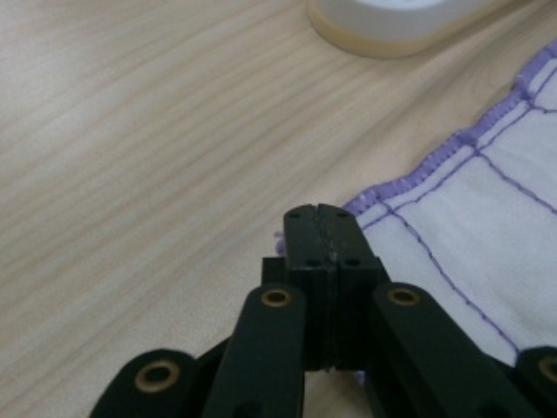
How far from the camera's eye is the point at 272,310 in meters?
0.067

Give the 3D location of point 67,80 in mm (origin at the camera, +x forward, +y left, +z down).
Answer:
(163, 91, -55)

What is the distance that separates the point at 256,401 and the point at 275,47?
16.0 centimetres

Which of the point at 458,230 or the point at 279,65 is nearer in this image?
the point at 458,230

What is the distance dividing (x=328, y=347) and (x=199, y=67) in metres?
0.135

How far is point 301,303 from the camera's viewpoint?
0.069m

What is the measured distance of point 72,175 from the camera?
0.141m

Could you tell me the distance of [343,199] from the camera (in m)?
0.137

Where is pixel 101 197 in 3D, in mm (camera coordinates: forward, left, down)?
(136, 63, -4)

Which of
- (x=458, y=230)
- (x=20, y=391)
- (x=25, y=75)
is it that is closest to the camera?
(x=20, y=391)

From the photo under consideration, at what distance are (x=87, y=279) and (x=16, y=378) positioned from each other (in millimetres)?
32

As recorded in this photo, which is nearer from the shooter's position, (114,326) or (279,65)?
(114,326)

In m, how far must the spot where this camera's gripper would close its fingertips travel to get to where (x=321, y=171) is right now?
0.036

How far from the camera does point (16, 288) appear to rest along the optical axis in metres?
0.120

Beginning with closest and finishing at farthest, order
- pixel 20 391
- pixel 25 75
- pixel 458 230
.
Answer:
pixel 20 391, pixel 458 230, pixel 25 75

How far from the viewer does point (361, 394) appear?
9.9cm

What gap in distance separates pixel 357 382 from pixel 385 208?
6.3 cm

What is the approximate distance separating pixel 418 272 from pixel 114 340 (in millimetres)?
94

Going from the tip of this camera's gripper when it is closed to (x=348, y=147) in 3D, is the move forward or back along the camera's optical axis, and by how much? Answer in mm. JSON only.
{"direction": "forward", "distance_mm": 34}

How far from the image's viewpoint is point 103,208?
0.134 meters

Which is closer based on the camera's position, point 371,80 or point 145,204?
point 145,204

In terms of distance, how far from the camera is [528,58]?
17.2 cm

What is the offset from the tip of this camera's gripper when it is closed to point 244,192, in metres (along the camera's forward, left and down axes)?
(0.024, 0.024, -0.014)

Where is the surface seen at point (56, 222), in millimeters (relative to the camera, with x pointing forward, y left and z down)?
(131, 77, 5)

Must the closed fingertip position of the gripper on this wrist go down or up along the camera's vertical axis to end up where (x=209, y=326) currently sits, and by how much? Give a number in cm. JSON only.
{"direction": "down", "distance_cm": 2.8}

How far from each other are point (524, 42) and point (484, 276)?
0.125 meters

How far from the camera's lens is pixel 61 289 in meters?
0.120
